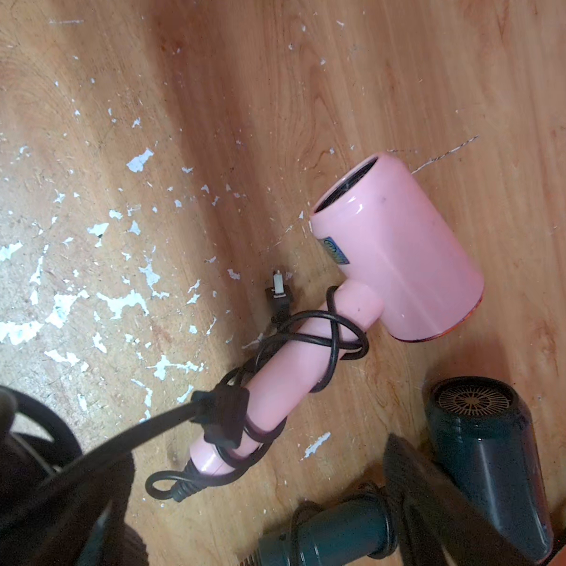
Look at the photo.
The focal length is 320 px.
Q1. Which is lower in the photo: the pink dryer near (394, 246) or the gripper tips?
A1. The gripper tips are lower in the photo.

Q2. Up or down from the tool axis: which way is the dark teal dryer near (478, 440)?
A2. To aim directly at the dark teal dryer near (478, 440), the end effector must shift, in its own frame, down.

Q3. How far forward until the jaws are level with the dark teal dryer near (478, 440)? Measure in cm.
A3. The axial distance from the jaws to the dark teal dryer near (478, 440) is 10.0 centimetres.

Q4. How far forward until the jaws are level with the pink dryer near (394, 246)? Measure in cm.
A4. The axial distance from the jaws to the pink dryer near (394, 246) is 12.7 centimetres.

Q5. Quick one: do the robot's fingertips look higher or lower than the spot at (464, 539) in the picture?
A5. The robot's fingertips are higher in the picture.

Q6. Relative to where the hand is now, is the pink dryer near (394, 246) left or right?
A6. With respect to the fingers, the pink dryer near (394, 246) is located on the right.

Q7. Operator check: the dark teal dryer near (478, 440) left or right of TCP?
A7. To reach the dark teal dryer near (478, 440), the hand has to go right.

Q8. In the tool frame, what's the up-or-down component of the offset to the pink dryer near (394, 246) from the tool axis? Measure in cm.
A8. The tool-frame vertical offset from the gripper line to the pink dryer near (394, 246) comes out to 1.3 centimetres up.

